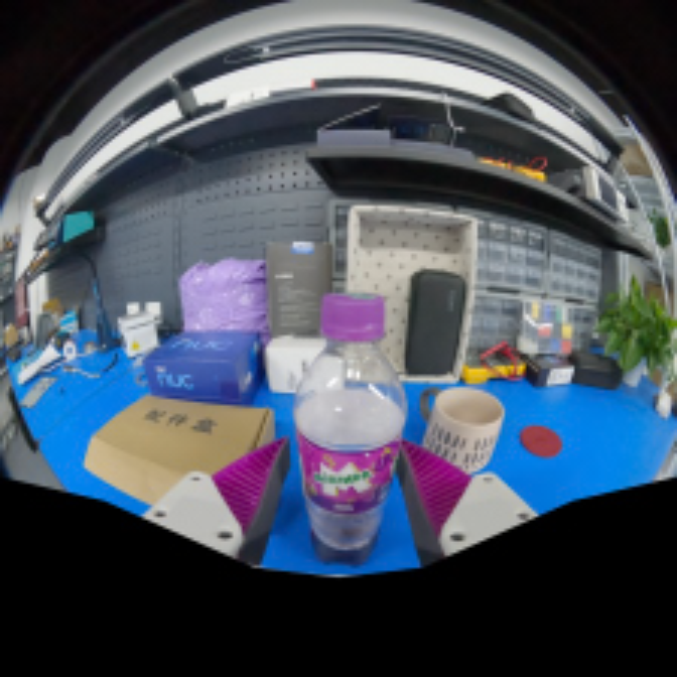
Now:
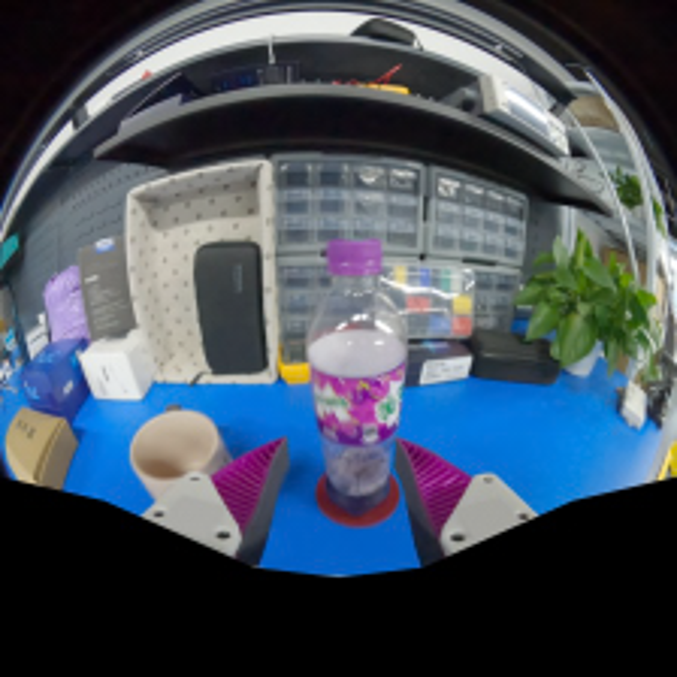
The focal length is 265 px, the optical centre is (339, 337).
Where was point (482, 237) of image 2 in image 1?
[576, 282]
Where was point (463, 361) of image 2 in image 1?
[569, 370]
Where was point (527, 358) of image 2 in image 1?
[604, 369]
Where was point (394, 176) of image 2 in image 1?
[530, 237]
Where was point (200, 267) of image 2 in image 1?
[422, 287]
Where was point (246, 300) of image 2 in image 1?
[453, 317]
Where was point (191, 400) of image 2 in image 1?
hidden
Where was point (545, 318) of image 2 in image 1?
[614, 341]
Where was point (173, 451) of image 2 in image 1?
[440, 421]
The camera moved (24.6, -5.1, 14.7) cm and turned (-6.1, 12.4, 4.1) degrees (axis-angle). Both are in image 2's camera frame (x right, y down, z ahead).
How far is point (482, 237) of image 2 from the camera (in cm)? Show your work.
Same point in image 1: (576, 282)
Lens distortion: too large to triangulate
Depth ≈ 47.1 cm
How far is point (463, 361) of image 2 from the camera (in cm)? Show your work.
Same point in image 1: (569, 370)
Lens distortion: too large to triangulate
Depth ≈ 42.3 cm
